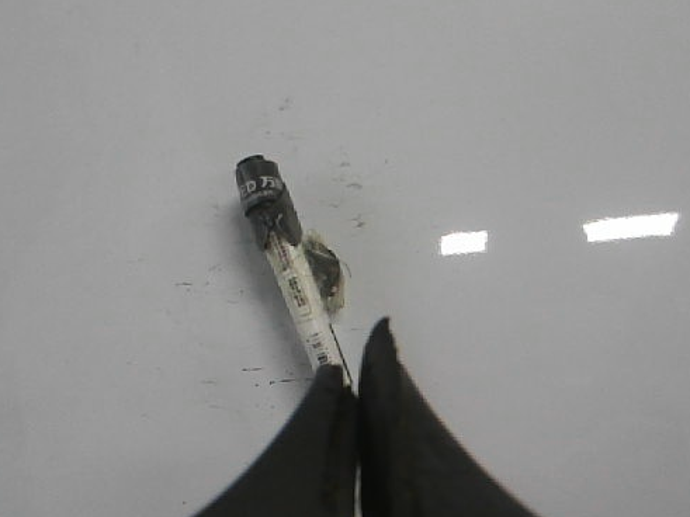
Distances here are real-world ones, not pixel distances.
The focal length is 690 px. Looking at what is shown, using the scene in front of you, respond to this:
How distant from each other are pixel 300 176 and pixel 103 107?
9.7cm

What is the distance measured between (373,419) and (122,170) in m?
0.251

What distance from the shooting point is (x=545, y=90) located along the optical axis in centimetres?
31.4

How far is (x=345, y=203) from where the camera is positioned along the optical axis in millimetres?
314

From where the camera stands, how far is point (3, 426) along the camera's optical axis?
12.58 inches

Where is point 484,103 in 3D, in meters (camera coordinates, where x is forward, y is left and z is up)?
(0.314, -0.064, 0.071)

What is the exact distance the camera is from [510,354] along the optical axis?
30.8 centimetres

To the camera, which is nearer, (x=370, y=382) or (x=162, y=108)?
(x=370, y=382)

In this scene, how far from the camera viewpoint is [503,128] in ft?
1.028

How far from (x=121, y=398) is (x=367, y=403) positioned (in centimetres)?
23.7

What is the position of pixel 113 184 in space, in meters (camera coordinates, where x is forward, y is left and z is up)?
(0.321, 0.107, 0.034)

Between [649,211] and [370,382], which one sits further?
[649,211]

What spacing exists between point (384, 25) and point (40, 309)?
8.05 inches

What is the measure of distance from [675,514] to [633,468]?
2.7 cm

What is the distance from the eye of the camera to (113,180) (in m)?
0.321

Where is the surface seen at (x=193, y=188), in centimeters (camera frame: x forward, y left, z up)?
(31.9, 7.0, 3.2)

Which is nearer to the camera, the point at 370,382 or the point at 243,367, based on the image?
the point at 370,382

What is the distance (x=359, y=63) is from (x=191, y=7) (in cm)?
8.2

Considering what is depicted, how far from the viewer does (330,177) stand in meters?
0.315

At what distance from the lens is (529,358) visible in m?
0.308

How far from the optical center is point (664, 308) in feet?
1.011
